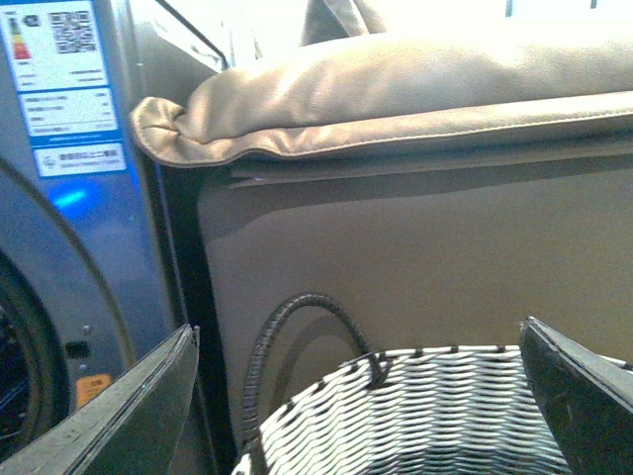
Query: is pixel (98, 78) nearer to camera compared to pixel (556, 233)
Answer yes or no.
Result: Yes
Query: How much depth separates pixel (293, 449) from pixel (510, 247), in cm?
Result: About 4.5 centimeters
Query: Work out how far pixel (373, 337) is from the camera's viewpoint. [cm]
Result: About 36.5 centimeters
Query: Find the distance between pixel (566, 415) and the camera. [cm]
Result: About 8.4 centimeters
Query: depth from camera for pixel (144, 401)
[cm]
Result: About 6.9 centimeters
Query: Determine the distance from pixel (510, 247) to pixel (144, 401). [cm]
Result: About 34.3 centimeters
